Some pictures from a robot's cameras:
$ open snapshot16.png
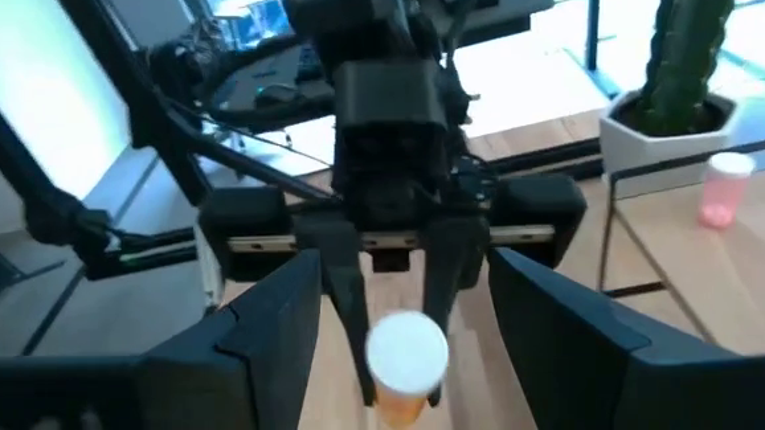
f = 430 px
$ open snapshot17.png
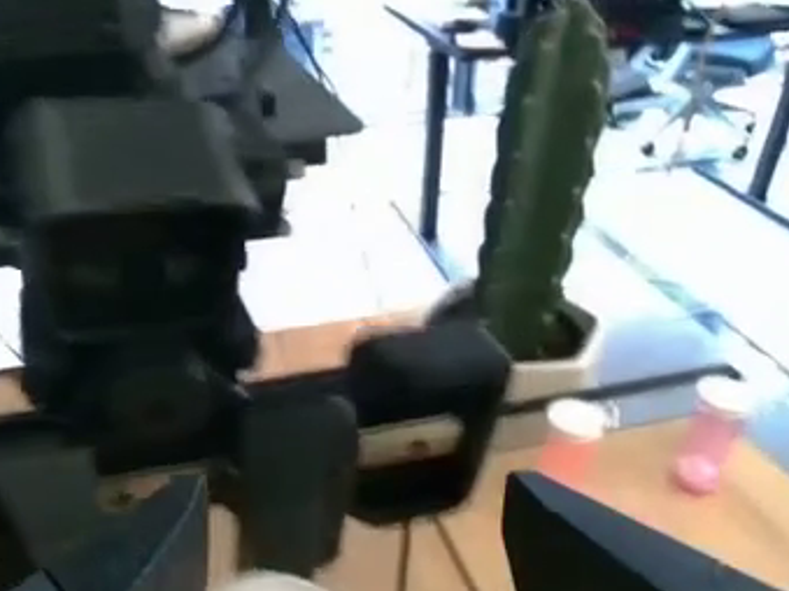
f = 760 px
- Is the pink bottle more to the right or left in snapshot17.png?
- Right.
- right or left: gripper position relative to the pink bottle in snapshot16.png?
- Left.
